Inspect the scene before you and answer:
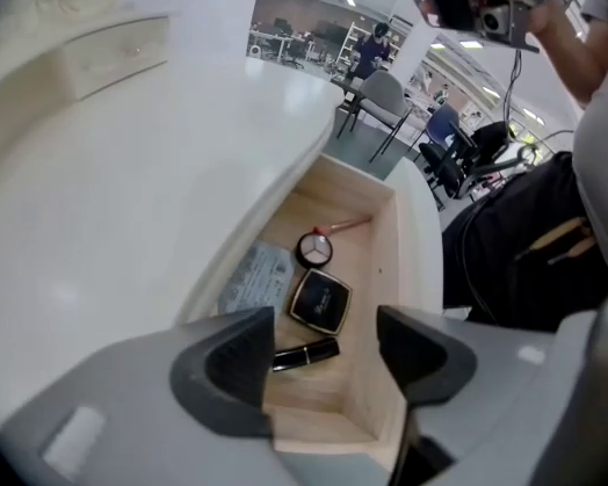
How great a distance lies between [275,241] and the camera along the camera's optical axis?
236 mm

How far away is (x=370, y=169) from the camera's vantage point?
160.7 cm

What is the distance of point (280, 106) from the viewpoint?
16.7 cm

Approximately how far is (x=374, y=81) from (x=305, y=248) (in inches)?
65.22

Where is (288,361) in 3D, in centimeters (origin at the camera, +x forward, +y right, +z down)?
(17.7, -1.9, 13.1)

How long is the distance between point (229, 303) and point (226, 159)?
0.489 feet

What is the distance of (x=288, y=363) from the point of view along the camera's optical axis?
176mm

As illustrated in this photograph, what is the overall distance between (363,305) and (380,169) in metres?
1.81

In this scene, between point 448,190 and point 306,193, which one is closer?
point 306,193

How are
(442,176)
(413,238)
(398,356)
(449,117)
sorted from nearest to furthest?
(398,356) → (413,238) → (442,176) → (449,117)

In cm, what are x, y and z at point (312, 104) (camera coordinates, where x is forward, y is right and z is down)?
(18.9, 0.8, -18.1)

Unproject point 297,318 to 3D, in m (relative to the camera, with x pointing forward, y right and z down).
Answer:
(0.198, -0.008, 0.088)

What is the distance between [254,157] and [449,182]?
5.264ft

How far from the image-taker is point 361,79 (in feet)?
6.38

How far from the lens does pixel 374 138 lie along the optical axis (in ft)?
6.36

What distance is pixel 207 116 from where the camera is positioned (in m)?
0.13

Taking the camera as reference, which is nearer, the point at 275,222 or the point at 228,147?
the point at 228,147

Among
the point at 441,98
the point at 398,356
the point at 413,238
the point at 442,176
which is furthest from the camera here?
the point at 441,98

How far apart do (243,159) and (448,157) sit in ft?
5.36

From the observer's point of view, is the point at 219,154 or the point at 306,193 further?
the point at 306,193

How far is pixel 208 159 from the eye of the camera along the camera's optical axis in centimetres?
11.2

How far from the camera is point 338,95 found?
24.4cm

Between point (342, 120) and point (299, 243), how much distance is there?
8.137 ft
